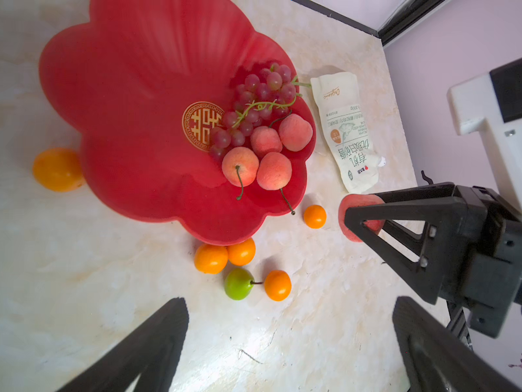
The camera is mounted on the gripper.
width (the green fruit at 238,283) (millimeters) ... 30
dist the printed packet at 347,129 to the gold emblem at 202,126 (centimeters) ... 27.0
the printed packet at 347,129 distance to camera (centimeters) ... 41.8
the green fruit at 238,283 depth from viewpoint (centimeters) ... 23.0
